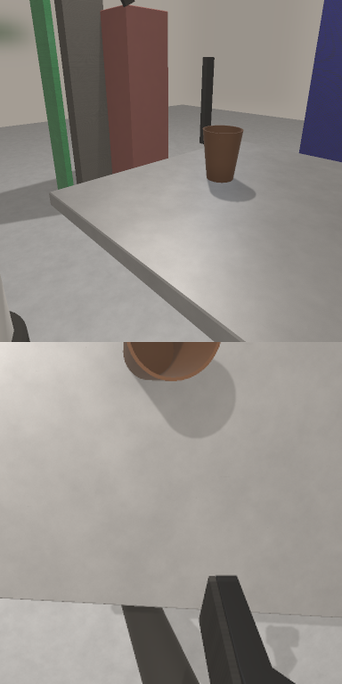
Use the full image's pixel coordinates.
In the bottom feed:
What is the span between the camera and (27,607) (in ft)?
3.65

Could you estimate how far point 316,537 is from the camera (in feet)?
1.77

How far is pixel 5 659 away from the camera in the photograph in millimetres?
1131

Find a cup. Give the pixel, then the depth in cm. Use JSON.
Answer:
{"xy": [170, 345], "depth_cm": 43.8}

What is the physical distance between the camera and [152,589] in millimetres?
500
